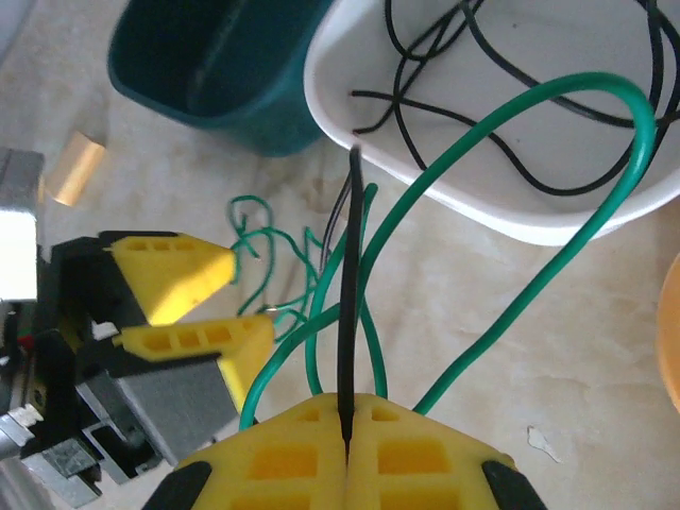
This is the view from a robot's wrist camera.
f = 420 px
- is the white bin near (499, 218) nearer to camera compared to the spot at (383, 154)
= Yes.
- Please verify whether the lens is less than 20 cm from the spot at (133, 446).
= Yes.
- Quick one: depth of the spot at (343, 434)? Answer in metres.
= 0.073
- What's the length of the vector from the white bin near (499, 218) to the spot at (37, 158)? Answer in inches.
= 6.3
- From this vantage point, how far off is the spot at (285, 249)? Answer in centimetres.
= 25.4
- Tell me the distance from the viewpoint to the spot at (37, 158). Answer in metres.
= 0.143
